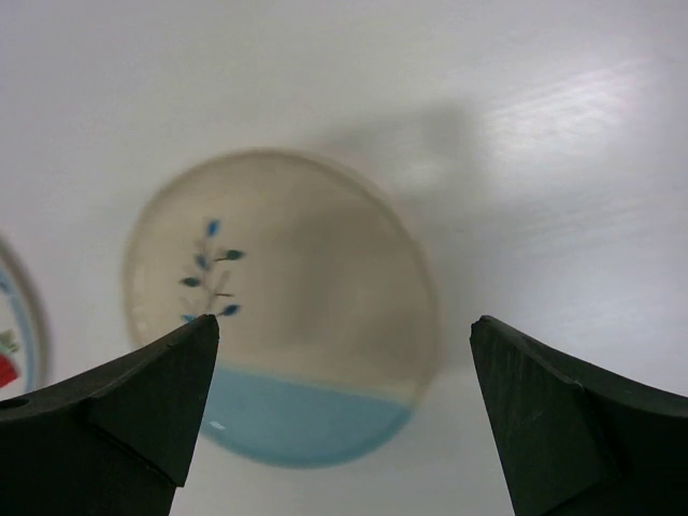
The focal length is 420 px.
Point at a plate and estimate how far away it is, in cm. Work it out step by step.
Position in the image: (275, 242)
Edges: (186, 173), (386, 439)
Size in the image = sqrt((386 - 186)^2 + (439 - 173)^2) = 333 px
True size: about 20.6 cm
Distance from the camera = focal length * true size / size in the image = 420 * 20.6 / 333 = 26.0 cm
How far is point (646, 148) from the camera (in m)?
0.198
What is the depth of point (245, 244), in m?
0.256
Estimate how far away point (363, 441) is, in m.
0.271
